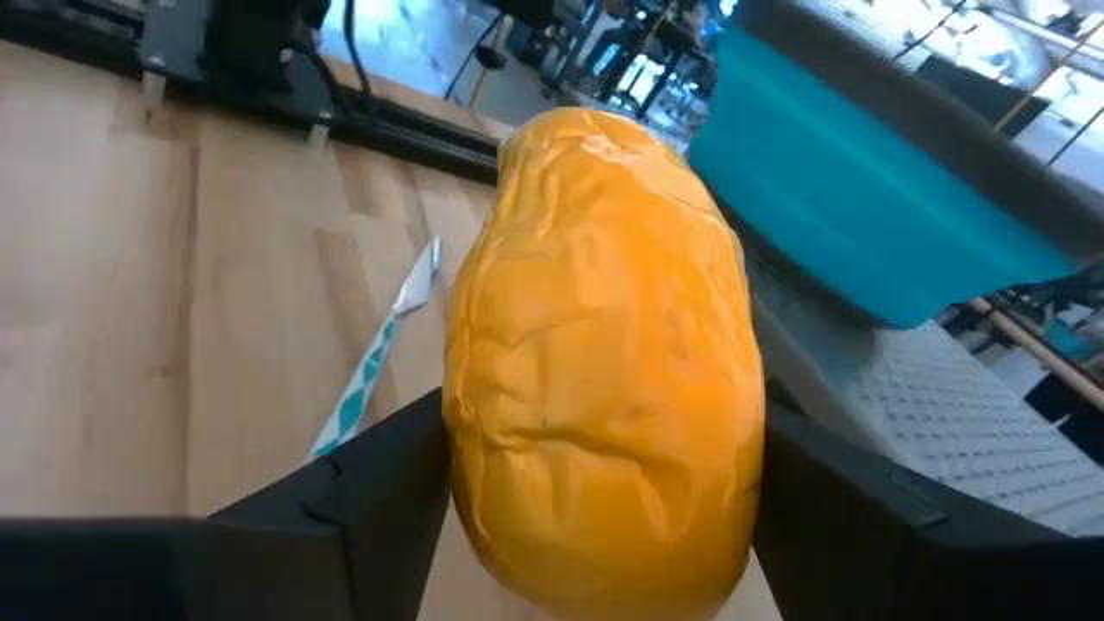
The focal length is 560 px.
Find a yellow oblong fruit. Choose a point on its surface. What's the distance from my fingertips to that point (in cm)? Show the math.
Where the fingertips would meet: pixel (602, 409), depth ≈ 10.9 cm
Yellow oblong fruit: pixel (604, 368), depth ≈ 7.7 cm
Ahead = object depth - fingertip depth = 7.7 - 10.9 = -3.2 cm
Right of the fingertips ≈ -0.3 cm
Down from the fingertips ≈ -1.1 cm
Distance = √(ahead² + right² + down²) = √((-3.2)² + (-0.3)² + (-1.1)²) = 3.4 cm
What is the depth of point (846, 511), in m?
0.069
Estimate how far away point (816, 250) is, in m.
0.218
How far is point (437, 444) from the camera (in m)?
0.088
